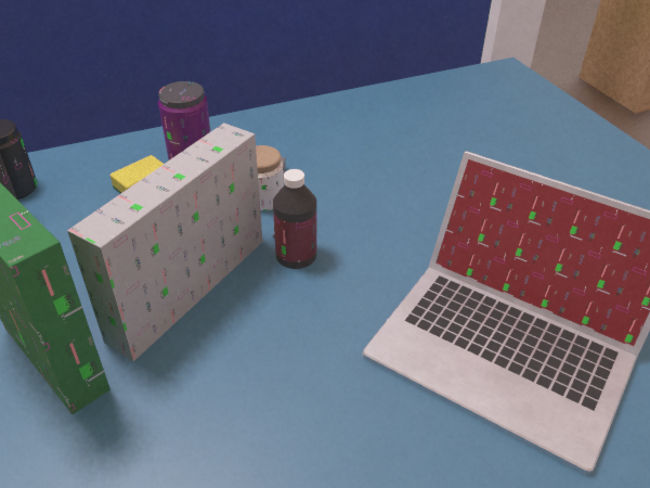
**What is the depth value of the spot at pixel (412,118)?
1. 375.4 centimeters
2. 136.7 centimeters
3. 226.6 centimeters
4. 621.9 centimeters**
2.

**Pick the farther one: the laptop seen at (534,306) or the spot at pixel (9,169).
1. the laptop seen at (534,306)
2. the spot at pixel (9,169)**
2.

**Would the box seen at (170,239) be more than 200 centimeters from the camera in this shot?
1. No
2. Yes**
1.

**Find which of the spot at pixel (570,220) and the spot at pixel (312,255) lies farther from the camera.
1. the spot at pixel (312,255)
2. the spot at pixel (570,220)**
1.

